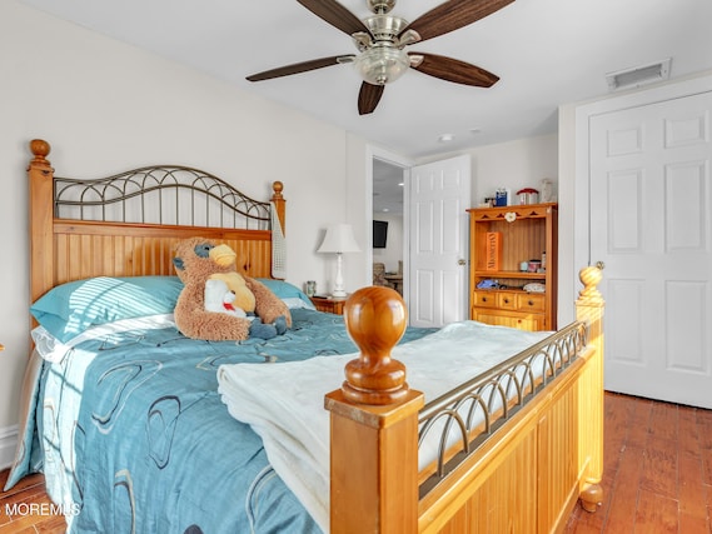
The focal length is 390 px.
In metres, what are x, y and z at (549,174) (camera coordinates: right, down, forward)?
(1.99, -0.95, 4.03)

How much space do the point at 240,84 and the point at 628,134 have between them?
3.01 m

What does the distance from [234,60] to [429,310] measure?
10.3ft

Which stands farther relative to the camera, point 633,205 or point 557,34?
point 633,205

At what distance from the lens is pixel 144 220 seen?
248 centimetres

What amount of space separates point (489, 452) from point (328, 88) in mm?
2831

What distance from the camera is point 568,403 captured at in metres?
1.40

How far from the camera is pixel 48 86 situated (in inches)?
82.5

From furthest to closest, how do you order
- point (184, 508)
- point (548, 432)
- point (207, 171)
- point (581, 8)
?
point (207, 171), point (581, 8), point (548, 432), point (184, 508)

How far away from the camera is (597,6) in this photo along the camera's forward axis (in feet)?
6.63

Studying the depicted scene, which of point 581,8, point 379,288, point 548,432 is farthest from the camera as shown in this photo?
point 581,8

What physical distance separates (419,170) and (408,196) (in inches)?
13.8

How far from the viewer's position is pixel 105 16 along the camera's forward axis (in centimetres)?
214

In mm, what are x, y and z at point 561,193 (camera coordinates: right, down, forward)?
(1763, -633, 3372)

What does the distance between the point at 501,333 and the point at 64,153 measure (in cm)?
246

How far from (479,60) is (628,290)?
2084 millimetres

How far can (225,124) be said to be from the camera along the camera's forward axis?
2.92m

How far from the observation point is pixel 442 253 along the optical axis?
4361 mm

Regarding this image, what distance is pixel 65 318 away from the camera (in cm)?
179

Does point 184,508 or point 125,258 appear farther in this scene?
point 125,258

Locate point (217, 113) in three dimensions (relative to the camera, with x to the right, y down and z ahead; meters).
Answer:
(-1.01, -1.12, 2.86)

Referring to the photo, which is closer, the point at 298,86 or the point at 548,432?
the point at 548,432

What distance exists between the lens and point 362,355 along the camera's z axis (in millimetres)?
489
